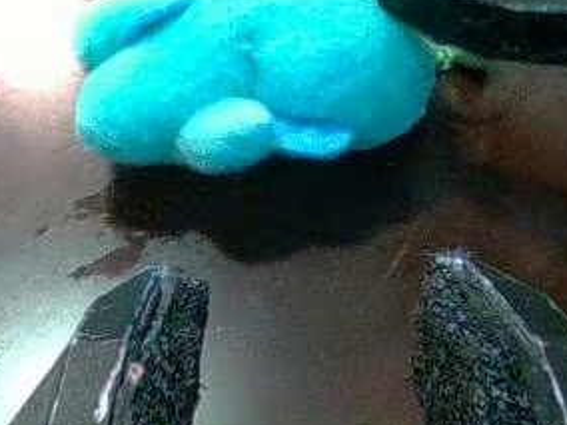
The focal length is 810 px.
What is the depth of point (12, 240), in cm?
20.6
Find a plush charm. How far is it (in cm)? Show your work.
Position in the image: (226, 62)
Endpoints: (85, 82), (421, 36)
Span in the image = sqrt((421 - 85)^2 + (82 - 36)^2) = 339 px
Physical span: about 8.4 cm
Distance = focal length * physical span / span in the image = 810 * 8.4 / 339 = 20.1 cm
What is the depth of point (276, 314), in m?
0.189
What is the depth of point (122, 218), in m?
0.210
